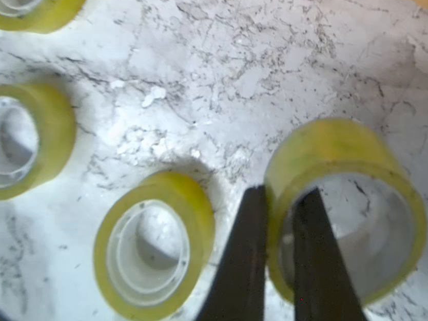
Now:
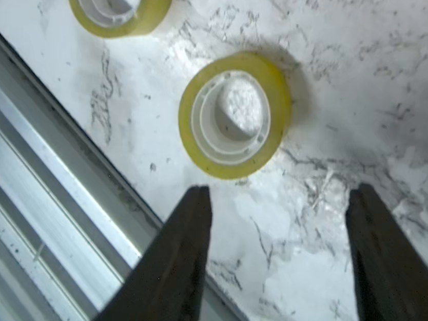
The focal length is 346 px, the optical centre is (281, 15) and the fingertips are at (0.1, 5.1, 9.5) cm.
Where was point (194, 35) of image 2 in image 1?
[104, 166]
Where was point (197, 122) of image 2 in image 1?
[115, 265]
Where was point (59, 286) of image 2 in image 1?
out of view
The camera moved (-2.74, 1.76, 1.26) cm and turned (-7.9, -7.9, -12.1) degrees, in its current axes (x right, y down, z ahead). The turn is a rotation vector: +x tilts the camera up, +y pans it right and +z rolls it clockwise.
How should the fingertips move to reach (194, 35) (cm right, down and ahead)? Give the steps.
Match in image 1: (104, 166)
Lens distortion: small
With the camera's turn undone = (104, 166) rotated by (7.9, 7.9, 12.1) degrees = (146, 74)
Parallax in x = 146 - 194 = -48 px
Pixels from centre = 146 - 281 = -135 px
Depth = (focal length * move right - pixels from centre * move ahead) / parallax = (346 * (-2.74) - (-135) * 1.26) / (-48) = (-948.04 - (-170.1)) / (-48) = -777.94 / (-48) = 16.2 cm
Right of the camera = (x - centre x) * depth / focal length = (194 - 281) * 16.2 / 346 = -4.1 cm
Down from the camera = (y - centre y) * depth / focal length = (35 - 15) * 16.2 / 346 = 0.9 cm
From the fingertips = (right, down, depth) - fingertips = (-4.1, 0.9, 16.2) - (0.1, 5.1, 9.5) = (-4.2, -4.2, 6.7) cm
Between the fingers? no
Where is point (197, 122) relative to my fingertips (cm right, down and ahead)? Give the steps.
Match in image 1: (115, 265)
Lens distortion: small
With the camera's turn undone = (115, 265) rotated by (7.9, 7.9, 12.1) degrees = (143, 158)
Parallax in x = 143 - 197 = -54 px
Pixels from centre = 143 - 281 = -138 px
Depth = (focal length * move right - pixels from centre * move ahead) / parallax = (346 * (-2.74) - (-138) * 1.26) / (-54) = (-948.04 - (-173.88)) / (-54) = -774.16 / (-54) = 14.3 cm
Right of the camera: about -3.5 cm
Down from the camera: about 4.1 cm
From the fingertips = (right, down, depth) - fingertips = (-3.5, 4.1, 14.3) - (0.1, 5.1, 9.5) = (-3.6, -1.0, 4.8) cm
Between the fingers? no
